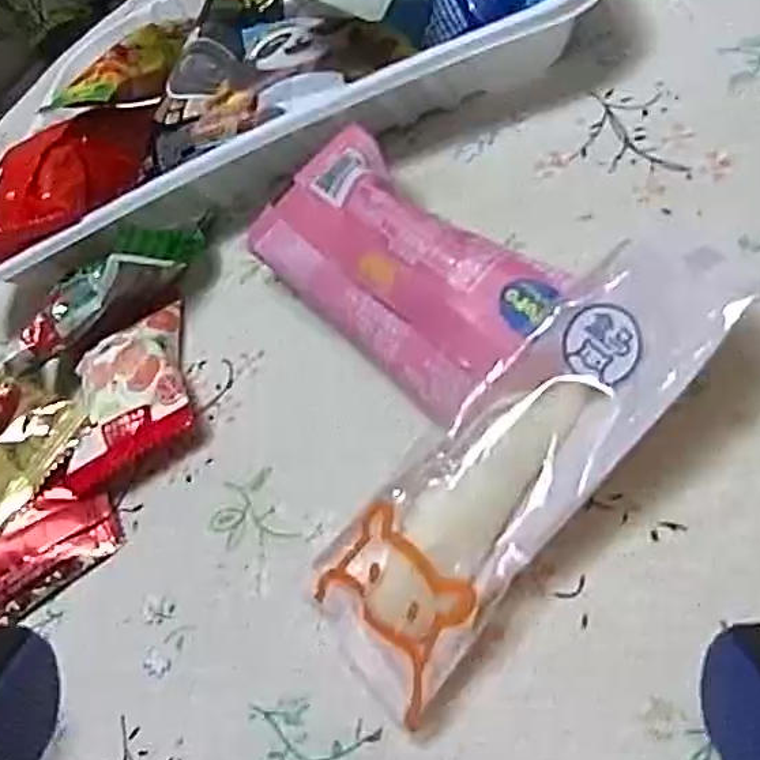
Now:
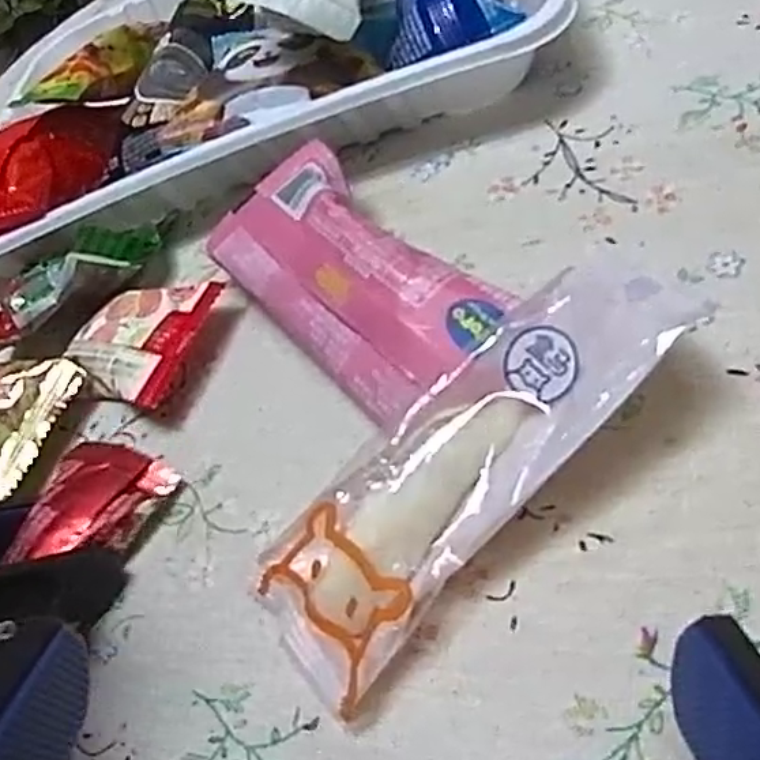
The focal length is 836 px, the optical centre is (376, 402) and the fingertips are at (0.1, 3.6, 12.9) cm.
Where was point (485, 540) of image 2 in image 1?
[551, 534]
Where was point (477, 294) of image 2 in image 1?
[530, 274]
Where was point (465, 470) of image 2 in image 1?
[526, 461]
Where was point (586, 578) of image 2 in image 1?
[659, 570]
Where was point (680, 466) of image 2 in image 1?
[752, 446]
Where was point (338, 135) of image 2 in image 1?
[376, 119]
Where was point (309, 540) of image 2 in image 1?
[366, 542]
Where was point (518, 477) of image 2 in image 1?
[583, 466]
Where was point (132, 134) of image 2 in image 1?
[166, 131]
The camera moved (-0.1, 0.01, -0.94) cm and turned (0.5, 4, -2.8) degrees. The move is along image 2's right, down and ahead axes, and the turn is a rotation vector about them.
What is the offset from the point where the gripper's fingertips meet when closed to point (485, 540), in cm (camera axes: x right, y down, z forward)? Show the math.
In image 1: (551, 534)
Lens distortion: small
Without the rotation = (551, 534) rotated by (-0.5, -4, 2.8) degrees = (484, 547)
Parallax in y = 547 - 540 = 7 px, too small to triangulate
Depth: about 17.0 cm
Right of the camera = (x - centre x) * depth / focal length = (485 - 376) * 17.0 / 836 = 2.2 cm
Down from the camera = (y - centre y) * depth / focal length = (540 - 402) * 17.0 / 836 = 2.8 cm
From the fingertips = (right, down, depth) - fingertips = (2.2, 2.8, 17.0) - (0.1, 3.6, 12.9) = (2.1, -0.8, 4.1) cm
Between the fingers? no
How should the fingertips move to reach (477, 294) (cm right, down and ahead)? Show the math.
In image 1: (530, 274)
Lens distortion: small
Without the rotation = (530, 274) rotated by (-0.5, -4, 2.8) degrees = (476, 289)
Parallax in y = 289 - 294 = -5 px, too small to triangulate
Depth: about 18.8 cm
Right of the camera = (x - centre x) * depth / focal length = (477 - 376) * 18.8 / 836 = 2.3 cm
Down from the camera = (y - centre y) * depth / focal length = (294 - 402) * 18.8 / 836 = -2.4 cm
From the fingertips = (right, down, depth) - fingertips = (2.3, -2.4, 18.8) - (0.1, 3.6, 12.9) = (2.2, -6.0, 5.9) cm
Between the fingers? no
